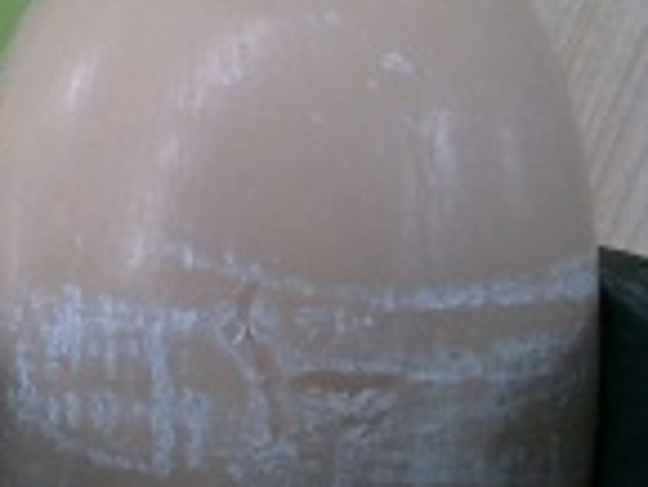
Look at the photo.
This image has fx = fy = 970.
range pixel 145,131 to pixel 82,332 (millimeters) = 15
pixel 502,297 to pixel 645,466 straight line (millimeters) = 21
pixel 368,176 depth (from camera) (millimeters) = 67
